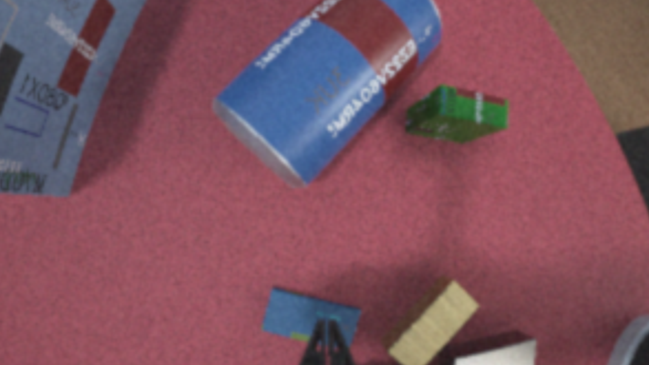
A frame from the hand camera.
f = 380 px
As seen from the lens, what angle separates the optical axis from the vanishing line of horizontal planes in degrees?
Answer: 83
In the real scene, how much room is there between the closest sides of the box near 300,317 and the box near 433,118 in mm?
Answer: 113
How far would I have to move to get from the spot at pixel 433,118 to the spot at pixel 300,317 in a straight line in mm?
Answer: 136
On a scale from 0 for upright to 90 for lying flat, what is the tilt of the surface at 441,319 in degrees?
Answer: 90
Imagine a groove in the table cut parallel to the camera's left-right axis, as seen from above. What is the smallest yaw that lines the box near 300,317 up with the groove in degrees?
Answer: 16
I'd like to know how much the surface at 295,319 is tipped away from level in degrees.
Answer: 0
